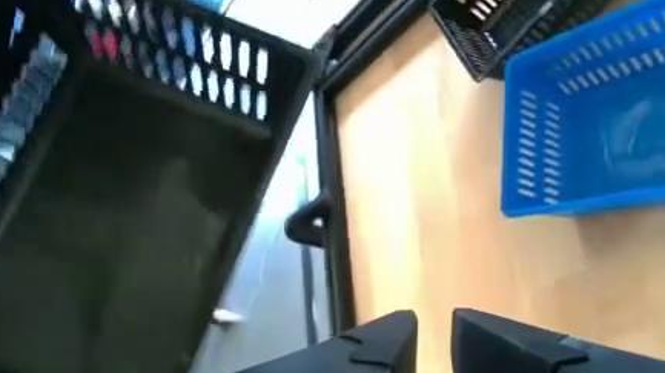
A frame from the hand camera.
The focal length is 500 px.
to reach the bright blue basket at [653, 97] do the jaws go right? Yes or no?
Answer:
Yes
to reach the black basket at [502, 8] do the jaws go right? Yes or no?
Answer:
Yes
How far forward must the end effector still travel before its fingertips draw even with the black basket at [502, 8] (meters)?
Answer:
Around 0.402 m
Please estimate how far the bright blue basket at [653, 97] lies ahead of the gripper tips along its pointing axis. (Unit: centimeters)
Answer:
Around 24.8 cm
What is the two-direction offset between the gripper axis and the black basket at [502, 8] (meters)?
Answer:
Right by 0.093 m and up by 0.109 m
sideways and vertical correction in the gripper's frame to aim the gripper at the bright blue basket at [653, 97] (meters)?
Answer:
Right by 0.166 m and up by 0.039 m
